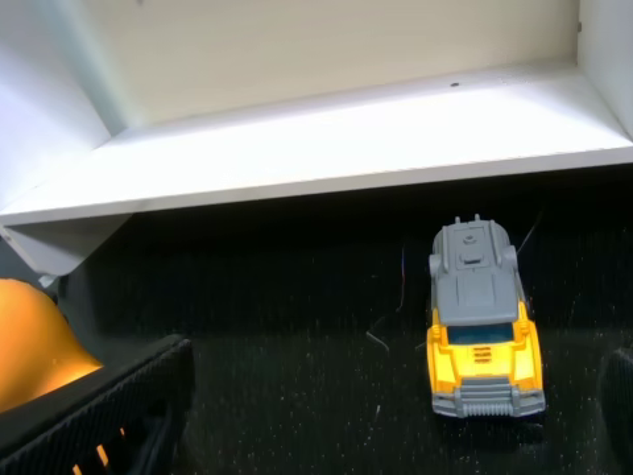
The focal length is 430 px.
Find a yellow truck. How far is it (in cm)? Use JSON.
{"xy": [484, 335], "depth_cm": 21.2}
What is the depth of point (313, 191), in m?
0.318
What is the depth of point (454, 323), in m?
0.211
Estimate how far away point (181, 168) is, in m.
0.387
